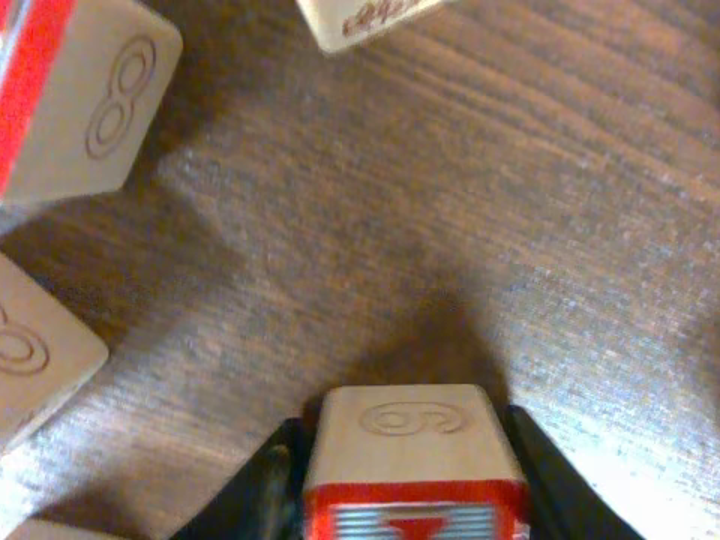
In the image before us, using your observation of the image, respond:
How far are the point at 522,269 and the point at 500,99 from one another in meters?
0.03

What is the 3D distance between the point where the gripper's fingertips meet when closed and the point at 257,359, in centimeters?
3.0

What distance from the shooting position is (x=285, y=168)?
88 mm

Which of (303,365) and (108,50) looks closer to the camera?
(108,50)

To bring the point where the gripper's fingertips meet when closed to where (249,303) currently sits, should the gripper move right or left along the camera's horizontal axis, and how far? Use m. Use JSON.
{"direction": "left", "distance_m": 0.026}

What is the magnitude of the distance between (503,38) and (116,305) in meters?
0.09

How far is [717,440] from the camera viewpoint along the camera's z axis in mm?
95

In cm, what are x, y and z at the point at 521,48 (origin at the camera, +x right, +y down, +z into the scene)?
(2.8, -3.8, 8.2)

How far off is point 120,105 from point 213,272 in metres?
0.03

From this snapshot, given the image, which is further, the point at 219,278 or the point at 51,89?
the point at 219,278

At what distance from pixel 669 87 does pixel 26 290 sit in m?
0.12

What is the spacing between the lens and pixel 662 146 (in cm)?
8.4

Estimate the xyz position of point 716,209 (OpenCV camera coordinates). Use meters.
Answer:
(0.066, -0.011, 0.085)

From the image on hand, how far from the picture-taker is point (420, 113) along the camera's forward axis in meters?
0.09

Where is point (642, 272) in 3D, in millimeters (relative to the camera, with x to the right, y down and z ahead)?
(53, 0, 88)

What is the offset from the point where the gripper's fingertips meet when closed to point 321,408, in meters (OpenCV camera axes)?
(-0.013, -0.007, 0.002)

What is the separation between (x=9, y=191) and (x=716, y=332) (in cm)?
11.8

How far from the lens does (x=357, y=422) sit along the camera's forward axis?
0.271ft

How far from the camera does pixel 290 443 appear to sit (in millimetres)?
88

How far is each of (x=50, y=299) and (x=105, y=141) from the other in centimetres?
3.5

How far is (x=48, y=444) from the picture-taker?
0.332 feet

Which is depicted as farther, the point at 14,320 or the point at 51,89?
the point at 14,320

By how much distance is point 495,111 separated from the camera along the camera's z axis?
0.08 m

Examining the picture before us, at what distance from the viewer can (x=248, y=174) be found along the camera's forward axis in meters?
0.09
